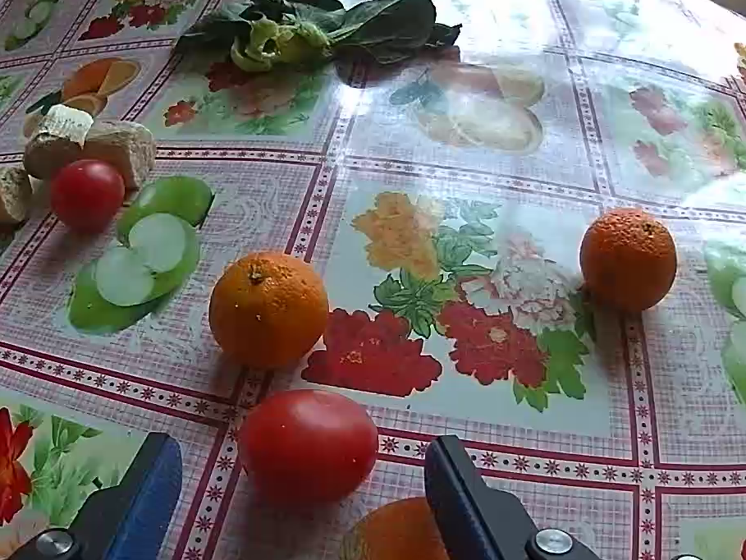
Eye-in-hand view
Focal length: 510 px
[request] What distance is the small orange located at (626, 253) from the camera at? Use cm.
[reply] I'd estimate 13.8cm.
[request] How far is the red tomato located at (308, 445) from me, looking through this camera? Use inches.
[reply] Close to 4.5in.
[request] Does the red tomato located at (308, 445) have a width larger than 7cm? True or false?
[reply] False.
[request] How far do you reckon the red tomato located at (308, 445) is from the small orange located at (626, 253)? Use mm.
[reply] Somewhere around 117mm.
